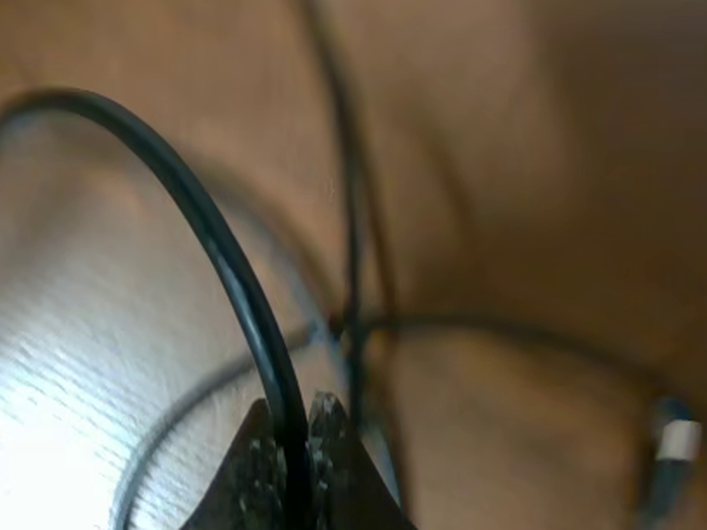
Q1. From the camera, how far is pixel <123, 180>?
1: 12 centimetres
2: 23 centimetres
3: 17 centimetres
A1. 3

Q2. Are the camera and pixel <312, 42> separated by more than 7 centimetres?
1: Yes
2: No
A2. 1

Q3. How far into the scene is pixel <508, 19>, counting from the camera?
1: 18 centimetres
2: 31 centimetres
3: 53 centimetres
4: 10 centimetres
A3. 1

Q4. how far is it pixel <508, 19> to pixel <659, 260>
1: 5 centimetres
2: 14 centimetres
3: 3 centimetres
4: 9 centimetres
A4. 4

